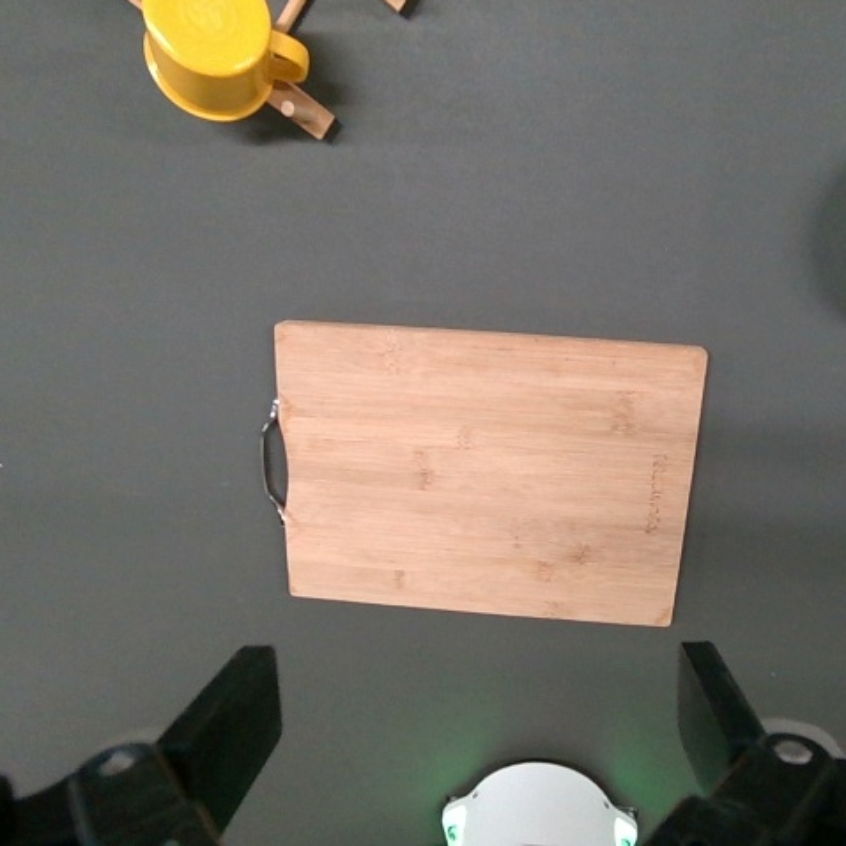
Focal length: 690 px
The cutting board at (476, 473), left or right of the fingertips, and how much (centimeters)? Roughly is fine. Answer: 3 cm left
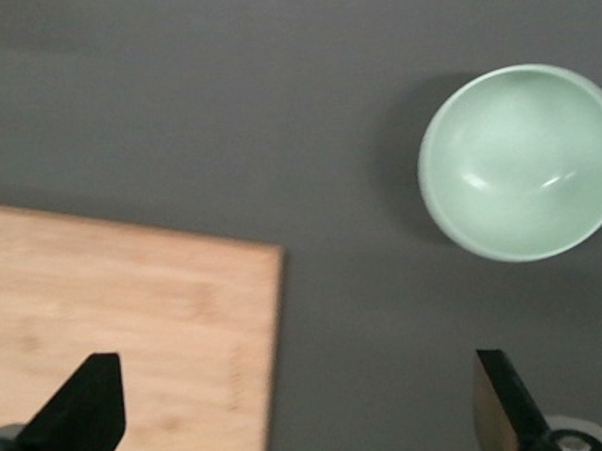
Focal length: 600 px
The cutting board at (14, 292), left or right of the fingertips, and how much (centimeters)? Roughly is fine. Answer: 27 cm left
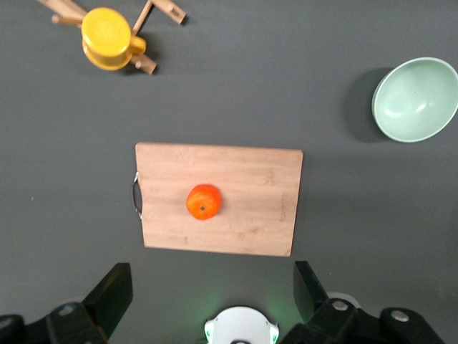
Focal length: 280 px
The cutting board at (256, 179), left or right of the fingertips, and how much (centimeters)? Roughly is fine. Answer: 6 cm right
